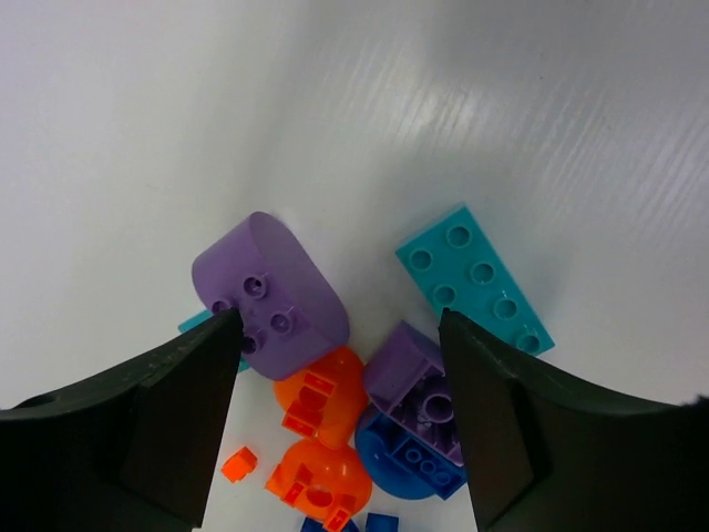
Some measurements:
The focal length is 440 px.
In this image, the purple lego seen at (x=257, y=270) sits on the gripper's left.
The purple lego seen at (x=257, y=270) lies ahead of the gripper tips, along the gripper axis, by 1.8 cm.
